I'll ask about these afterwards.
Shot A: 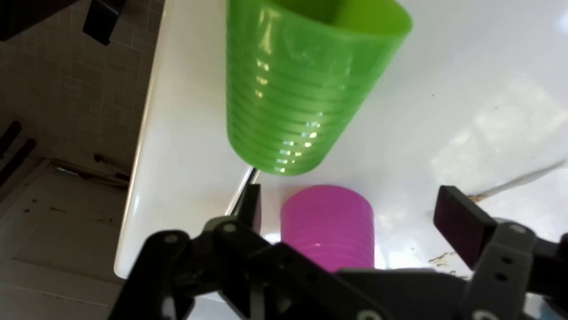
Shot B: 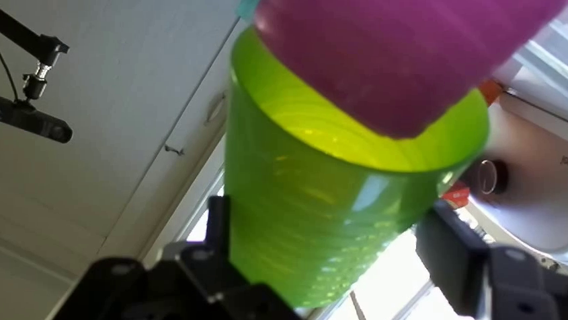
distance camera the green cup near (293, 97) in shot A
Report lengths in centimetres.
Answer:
12 cm
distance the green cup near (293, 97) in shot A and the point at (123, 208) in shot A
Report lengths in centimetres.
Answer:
164 cm
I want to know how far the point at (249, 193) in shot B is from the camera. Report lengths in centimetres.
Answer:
14 cm
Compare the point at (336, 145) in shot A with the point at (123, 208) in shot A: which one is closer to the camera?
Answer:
the point at (336, 145) in shot A
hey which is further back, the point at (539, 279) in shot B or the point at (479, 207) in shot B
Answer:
the point at (479, 207) in shot B
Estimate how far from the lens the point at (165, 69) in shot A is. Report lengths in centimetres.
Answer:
19 cm
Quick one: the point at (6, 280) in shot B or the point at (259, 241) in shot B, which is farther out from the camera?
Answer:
the point at (6, 280) in shot B
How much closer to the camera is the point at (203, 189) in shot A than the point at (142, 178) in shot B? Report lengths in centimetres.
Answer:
124 cm
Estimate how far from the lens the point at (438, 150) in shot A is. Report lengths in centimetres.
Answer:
22 cm
